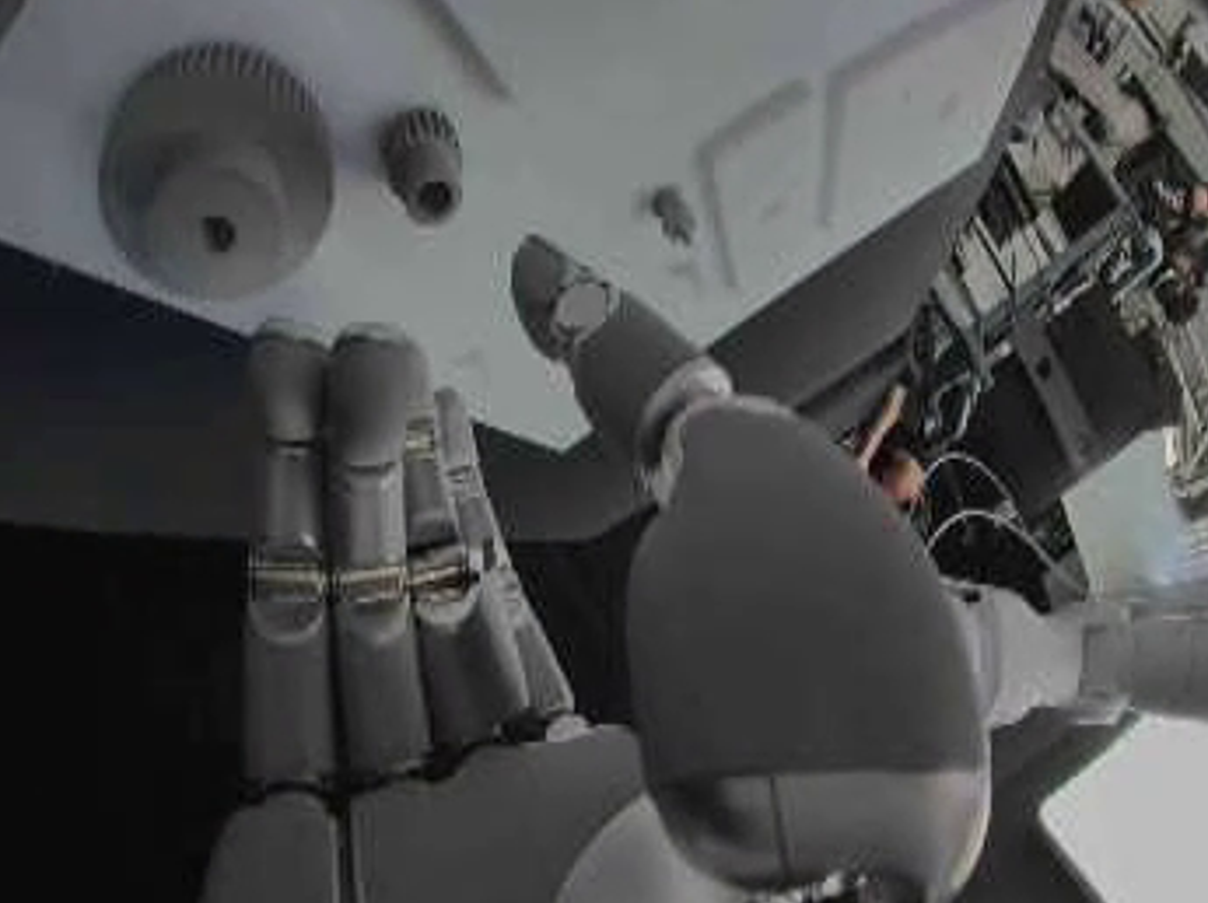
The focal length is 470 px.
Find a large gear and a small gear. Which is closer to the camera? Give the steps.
Large gear: at (211, 162), depth ≈ 7.2 cm
Small gear: at (421, 155), depth ≈ 10.4 cm
Compare the depths: 7.2 < 10.4
Answer: large gear
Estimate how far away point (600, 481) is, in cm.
52.3
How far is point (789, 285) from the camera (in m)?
0.304
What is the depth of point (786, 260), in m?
0.270
